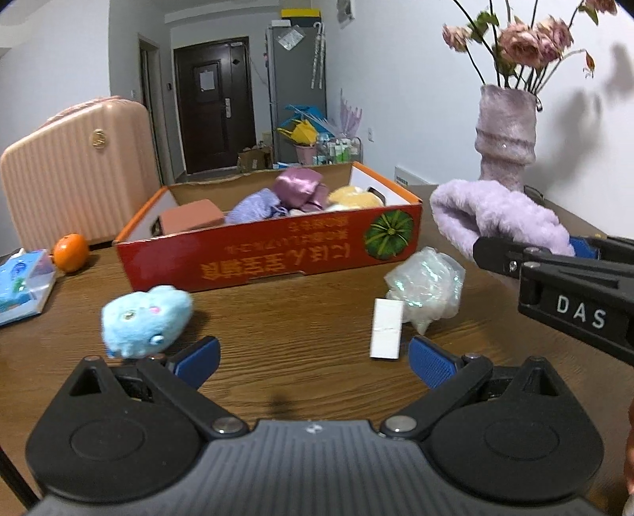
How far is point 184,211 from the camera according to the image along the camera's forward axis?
33.3cm

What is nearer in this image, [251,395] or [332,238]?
[251,395]

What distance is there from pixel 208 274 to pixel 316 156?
214.1 centimetres

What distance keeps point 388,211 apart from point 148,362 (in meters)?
0.257

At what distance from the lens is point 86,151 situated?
32.1cm

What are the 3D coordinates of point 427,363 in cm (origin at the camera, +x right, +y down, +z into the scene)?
(4.8, 4.2, 11.7)

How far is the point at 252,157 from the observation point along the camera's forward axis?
12.664ft

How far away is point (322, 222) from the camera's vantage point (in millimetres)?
281

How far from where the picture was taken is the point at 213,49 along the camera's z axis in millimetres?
3349

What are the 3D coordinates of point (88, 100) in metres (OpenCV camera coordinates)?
(-1.970, -1.432, 1.689)

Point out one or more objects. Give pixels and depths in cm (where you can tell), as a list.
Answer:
- red cardboard box [277,258]: 29.1 cm
- pink case [75,175]: 33.2 cm
- small white block [386,333]: 20.2 cm
- tissue pack [21,282]
- crinkled clear bag [428,289]
- light blue plush toy [145,318]: 20.2 cm

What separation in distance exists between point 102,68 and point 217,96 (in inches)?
93.08

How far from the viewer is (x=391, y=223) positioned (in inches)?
11.76

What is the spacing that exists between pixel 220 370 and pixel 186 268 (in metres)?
0.117

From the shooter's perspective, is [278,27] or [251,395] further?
[278,27]

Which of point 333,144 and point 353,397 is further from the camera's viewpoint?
point 333,144

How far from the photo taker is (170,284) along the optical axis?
0.917 feet

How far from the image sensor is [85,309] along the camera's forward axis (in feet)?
0.880
